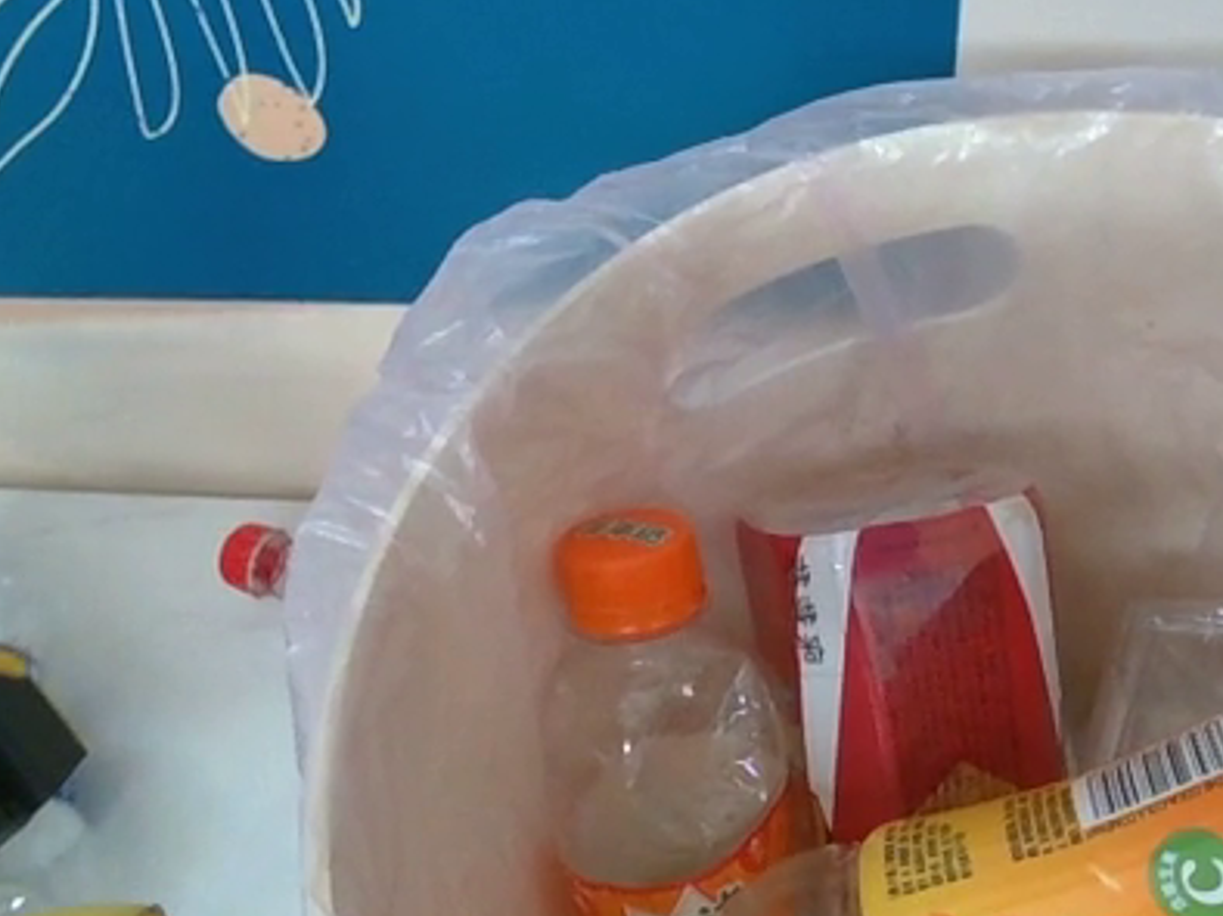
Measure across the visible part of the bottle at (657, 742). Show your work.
Actual size ≈ 5.1 cm
Endpoints: (554, 769), (776, 713)
Size in the image = √((776 - 554)² + (769 - 713)²) = 229 px
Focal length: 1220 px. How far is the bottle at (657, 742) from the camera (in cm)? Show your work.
Depth = focal length · actual size / size in the image = 1220 · 5.1 / 229 = 27.2 cm
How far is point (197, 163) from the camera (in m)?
0.425
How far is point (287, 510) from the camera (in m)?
0.583
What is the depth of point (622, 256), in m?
0.238
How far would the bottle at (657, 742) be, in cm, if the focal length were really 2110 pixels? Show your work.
Depth = focal length · actual size / size in the image = 2110 · 5.1 / 229 = 47.0 cm
